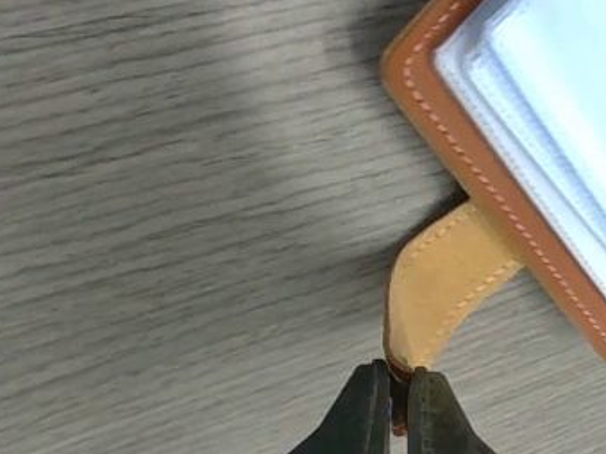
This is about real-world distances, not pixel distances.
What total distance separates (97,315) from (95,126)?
0.037m

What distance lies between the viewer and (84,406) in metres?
0.159

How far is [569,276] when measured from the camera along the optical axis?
0.532 feet

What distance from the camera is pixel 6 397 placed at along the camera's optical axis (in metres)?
0.154

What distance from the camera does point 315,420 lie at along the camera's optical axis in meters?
0.178

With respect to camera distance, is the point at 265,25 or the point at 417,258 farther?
the point at 417,258

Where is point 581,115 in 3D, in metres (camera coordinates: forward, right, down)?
(0.141, 0.052, -0.021)

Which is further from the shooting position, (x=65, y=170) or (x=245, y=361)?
(x=245, y=361)

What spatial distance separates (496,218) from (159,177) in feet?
0.216

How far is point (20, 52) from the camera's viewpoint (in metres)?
0.132

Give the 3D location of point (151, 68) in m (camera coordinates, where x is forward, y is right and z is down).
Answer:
(0.138, -0.025, -0.027)

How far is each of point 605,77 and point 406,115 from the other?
3.9cm

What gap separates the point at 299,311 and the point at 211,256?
0.023 metres

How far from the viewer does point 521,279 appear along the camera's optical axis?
0.180 metres

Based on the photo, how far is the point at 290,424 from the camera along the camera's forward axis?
0.177m

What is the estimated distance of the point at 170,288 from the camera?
155 millimetres

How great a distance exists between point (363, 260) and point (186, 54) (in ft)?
0.181

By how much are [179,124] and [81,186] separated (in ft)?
0.067

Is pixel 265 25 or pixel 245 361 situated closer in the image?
pixel 265 25

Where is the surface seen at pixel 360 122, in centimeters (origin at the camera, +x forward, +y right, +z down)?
(15.2, 1.2, -2.0)

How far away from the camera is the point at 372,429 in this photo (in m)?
0.103
